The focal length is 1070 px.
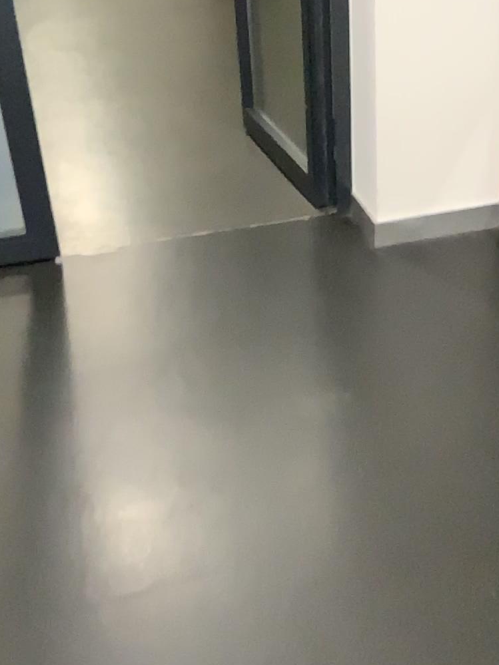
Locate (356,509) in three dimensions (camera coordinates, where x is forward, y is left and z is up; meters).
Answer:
(2.15, -0.22, -0.36)

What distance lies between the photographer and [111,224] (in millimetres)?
3490

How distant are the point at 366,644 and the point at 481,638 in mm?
198

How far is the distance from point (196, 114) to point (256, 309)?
1.74 metres

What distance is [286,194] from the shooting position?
12.0ft

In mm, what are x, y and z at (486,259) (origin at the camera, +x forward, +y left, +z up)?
(3058, -679, 209)

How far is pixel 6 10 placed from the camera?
3047 mm

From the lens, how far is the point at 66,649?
74.3 inches

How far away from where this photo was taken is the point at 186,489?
225cm

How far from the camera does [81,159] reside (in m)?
3.99

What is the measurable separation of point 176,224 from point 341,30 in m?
0.82

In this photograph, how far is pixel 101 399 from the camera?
2.57m

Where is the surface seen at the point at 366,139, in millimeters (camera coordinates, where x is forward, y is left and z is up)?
(3176, -347, 572)

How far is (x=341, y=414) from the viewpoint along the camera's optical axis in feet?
8.01

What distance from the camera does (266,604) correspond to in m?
1.94
